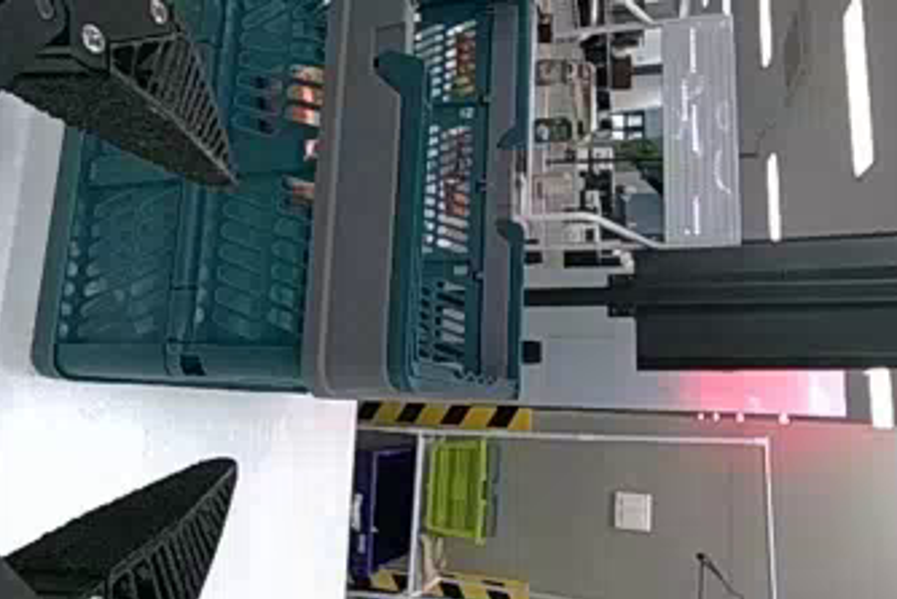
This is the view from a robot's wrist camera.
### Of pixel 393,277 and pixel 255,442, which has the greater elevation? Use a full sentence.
Of pixel 393,277 and pixel 255,442, pixel 393,277 is higher.

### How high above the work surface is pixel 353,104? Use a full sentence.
Relative to the work surface, the height of pixel 353,104 is 19.9cm.

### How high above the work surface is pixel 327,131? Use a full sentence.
Measured up from the work surface, pixel 327,131 is at 18.5cm.

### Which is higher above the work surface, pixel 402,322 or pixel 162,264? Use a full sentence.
The one that's higher is pixel 402,322.

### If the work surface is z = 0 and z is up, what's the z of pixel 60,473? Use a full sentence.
Relative to the work surface, the height of pixel 60,473 is 0.0cm.

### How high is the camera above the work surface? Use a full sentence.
The lens's height over the work surface is 35.1cm.

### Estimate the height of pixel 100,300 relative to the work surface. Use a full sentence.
Measured up from the work surface, pixel 100,300 is at 3.6cm.

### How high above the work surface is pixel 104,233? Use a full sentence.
Pixel 104,233 is 3.5cm above the work surface.

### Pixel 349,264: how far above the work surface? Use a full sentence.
Relative to the work surface, the height of pixel 349,264 is 20.5cm.

